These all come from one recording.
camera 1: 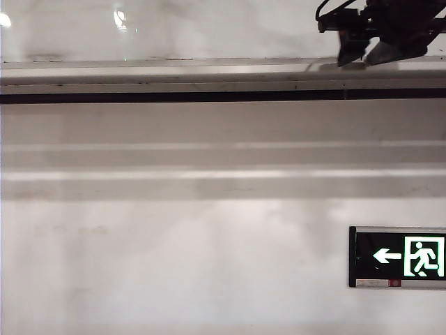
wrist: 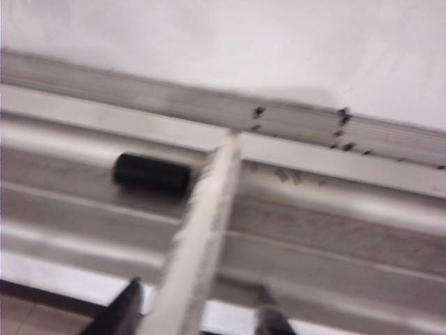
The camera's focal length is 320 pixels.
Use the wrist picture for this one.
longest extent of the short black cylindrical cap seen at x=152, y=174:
34 millimeters
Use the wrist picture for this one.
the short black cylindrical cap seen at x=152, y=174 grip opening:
16 millimeters
